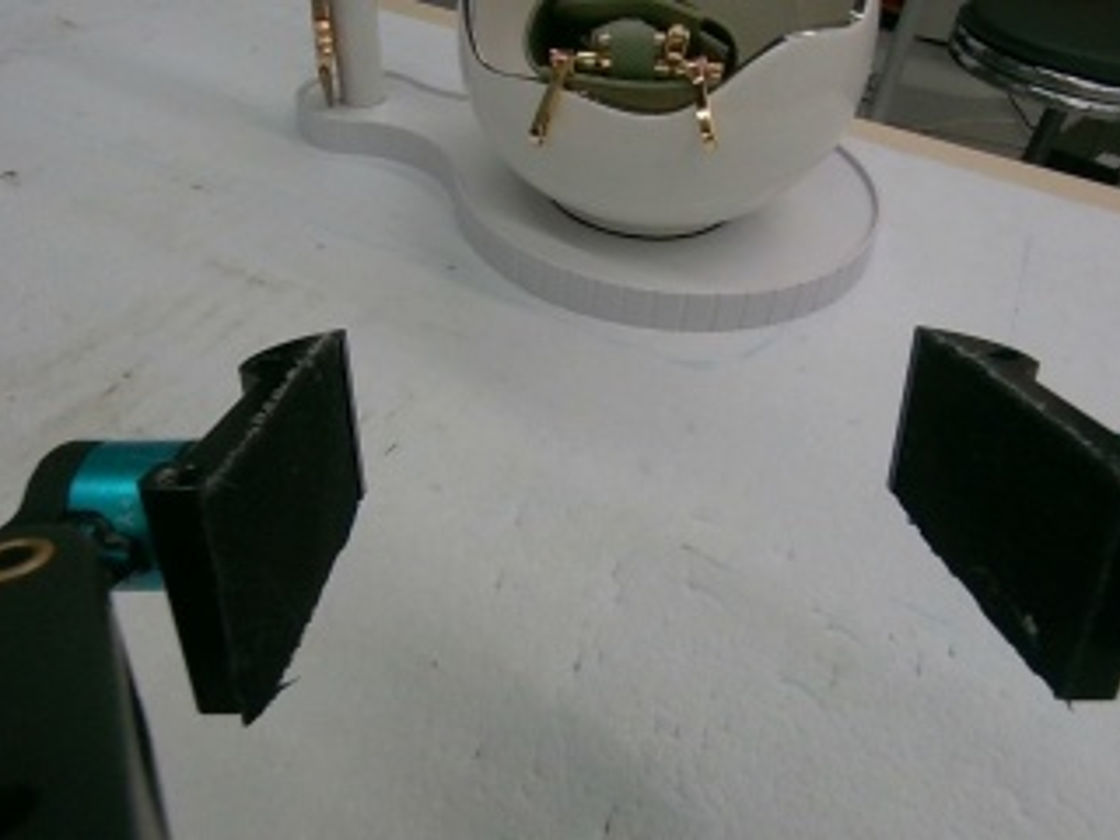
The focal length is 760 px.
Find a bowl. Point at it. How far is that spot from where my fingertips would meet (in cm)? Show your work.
Where the fingertips would meet: at (626, 463), depth ≈ 11.2 cm
Bowl: at (666, 120), depth ≈ 20.9 cm
Ahead = object depth − fingertip depth = 20.9 − 11.2 = 9.7 cm
Right of the fingertips ≈ 1.9 cm
Down from the fingertips ≈ -8.8 cm
Total distance = √(ahead² + right² + down²) = √(9.7² + 1.9² + (-8.8)²) = 13.2 cm
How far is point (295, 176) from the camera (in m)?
0.309
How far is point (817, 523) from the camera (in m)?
0.196
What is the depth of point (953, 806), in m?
0.148
